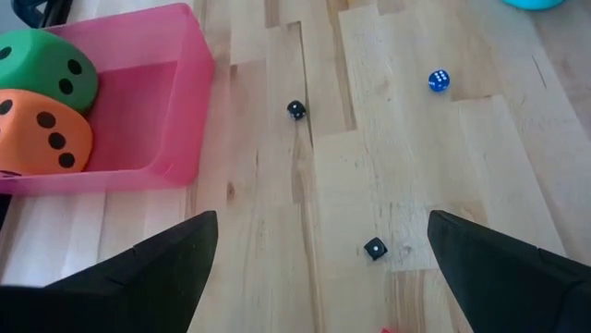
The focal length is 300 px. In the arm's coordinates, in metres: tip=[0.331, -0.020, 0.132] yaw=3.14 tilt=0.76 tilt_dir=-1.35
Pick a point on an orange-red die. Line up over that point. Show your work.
Orange-red die: at (46, 133)
Spot straight below the gripper: (350, 260)
Offset right in the picture ≈ -0.284 m
Offset up in the picture ≈ 0.121 m
Picture right, in the arm's axes = (cos(yaw), sin(yaw)) = (cos(3.14), sin(3.14)) = (-1.000, 0.002)
Picture up, in the arm's axes = (-sin(yaw), cos(yaw)) = (-0.002, -1.000)
Move = offset right × picture right + offset up × picture up = -0.284 × (-1.000, 0.002) + 0.121 × (-0.002, -1.000) = (0.284, -0.122) m
Goal = tip + move = (0.331, -0.020) + (0.284, -0.122) = (0.615, -0.142) m
Distance to move = √(0.284² + (-0.122)²) = 0.309 m
Already lined up (within 0.02 m)? 0.309 ≥ 0.02, so no
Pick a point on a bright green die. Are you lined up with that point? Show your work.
Bright green die: at (46, 67)
Spot straight below the gripper: (350, 260)
Offset right in the picture ≈ -0.301 m
Offset up in the picture ≈ 0.197 m
Picture right, in the arm's axes = (cos(yaw), sin(yaw)) = (cos(3.14), sin(3.14)) = (-1.000, 0.002)
Picture up, in the arm's axes = (-sin(yaw), cos(yaw)) = (-0.002, -1.000)
Move = offset right × picture right + offset up × picture up = -0.301 × (-1.000, 0.002) + 0.197 × (-0.002, -1.000) = (0.301, -0.198) m
Goal = tip + move = (0.331, -0.020) + (0.301, -0.198) = (0.632, -0.218) m
Distance to move = √(0.301² + (-0.198)²) = 0.360 m
Lined up (within 0.02 m)? 0.360 ≥ 0.02, so no
